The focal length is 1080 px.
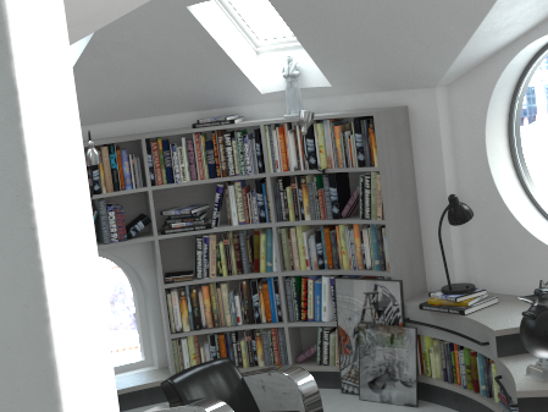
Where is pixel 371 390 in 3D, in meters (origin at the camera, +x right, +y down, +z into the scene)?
(0.70, 1.31, 7.81)

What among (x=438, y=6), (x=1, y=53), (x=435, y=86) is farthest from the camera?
(x=435, y=86)

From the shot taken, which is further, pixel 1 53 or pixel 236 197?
pixel 236 197

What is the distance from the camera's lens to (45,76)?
2.60 m

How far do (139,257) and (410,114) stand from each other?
242 centimetres

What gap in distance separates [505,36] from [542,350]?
2049 mm

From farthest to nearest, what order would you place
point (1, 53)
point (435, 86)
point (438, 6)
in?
point (435, 86) > point (438, 6) > point (1, 53)

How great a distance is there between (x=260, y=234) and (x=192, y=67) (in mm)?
1370

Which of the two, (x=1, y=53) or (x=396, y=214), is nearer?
(x=1, y=53)

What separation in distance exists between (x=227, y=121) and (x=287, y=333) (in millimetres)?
1665

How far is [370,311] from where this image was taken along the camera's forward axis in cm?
784

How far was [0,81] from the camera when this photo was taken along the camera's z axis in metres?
2.52

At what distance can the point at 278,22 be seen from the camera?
21.7 meters

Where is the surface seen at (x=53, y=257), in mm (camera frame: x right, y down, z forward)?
(-539, 125, 2628)

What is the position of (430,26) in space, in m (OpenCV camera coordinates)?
(0.96, -1.11, 6.66)

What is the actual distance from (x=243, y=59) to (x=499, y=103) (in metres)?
1.88

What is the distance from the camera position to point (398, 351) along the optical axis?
302 inches

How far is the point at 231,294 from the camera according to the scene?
327 inches

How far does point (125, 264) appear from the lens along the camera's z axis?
862 cm

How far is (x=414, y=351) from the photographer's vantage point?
24.9ft

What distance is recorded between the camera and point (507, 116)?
761cm

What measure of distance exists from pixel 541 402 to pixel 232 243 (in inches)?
116

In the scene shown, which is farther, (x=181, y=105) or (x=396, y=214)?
(x=181, y=105)
